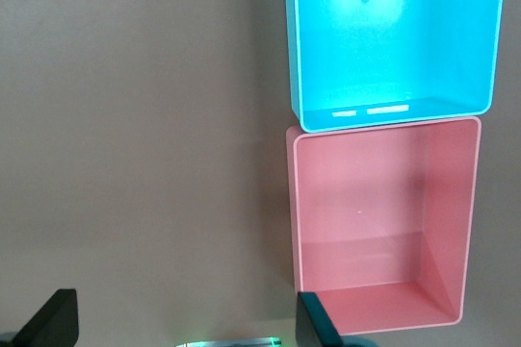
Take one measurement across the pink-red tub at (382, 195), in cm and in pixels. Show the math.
True span ≈ 25.5 cm
Edges: (293, 232), (470, 222)
Apparent span = √((470 - 293)² + (232 - 222)²) = 177 px
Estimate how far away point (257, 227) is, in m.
0.612
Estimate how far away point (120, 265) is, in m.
0.627
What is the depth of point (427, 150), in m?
0.582
